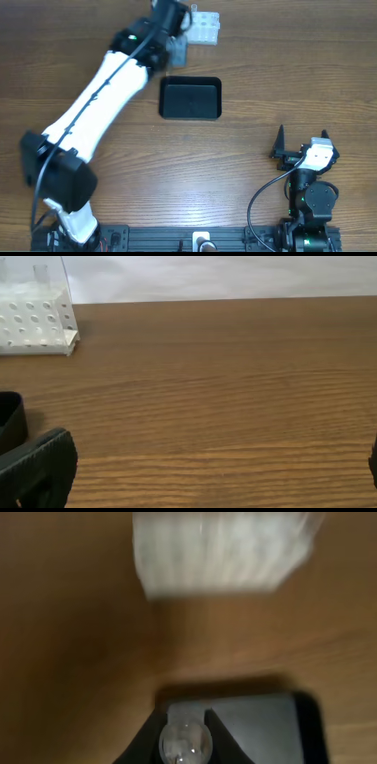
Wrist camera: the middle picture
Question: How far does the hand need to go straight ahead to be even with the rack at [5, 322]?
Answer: About 0.283 meters.

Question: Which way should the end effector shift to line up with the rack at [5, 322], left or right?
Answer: That's left.

